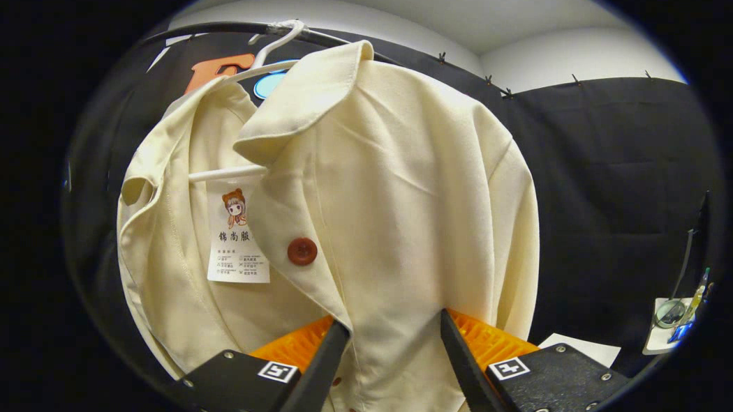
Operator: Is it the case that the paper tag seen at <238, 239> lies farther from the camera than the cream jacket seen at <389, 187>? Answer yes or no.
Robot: Yes
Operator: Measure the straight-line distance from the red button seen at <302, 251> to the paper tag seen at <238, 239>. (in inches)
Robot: Close to 3 inches.
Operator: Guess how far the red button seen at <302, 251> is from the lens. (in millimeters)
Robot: Estimated at 111 millimeters.
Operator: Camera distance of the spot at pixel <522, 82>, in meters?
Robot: 1.50 meters, roughly.
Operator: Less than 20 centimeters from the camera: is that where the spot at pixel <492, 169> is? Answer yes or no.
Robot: Yes
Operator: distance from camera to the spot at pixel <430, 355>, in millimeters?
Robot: Estimated at 119 millimeters.
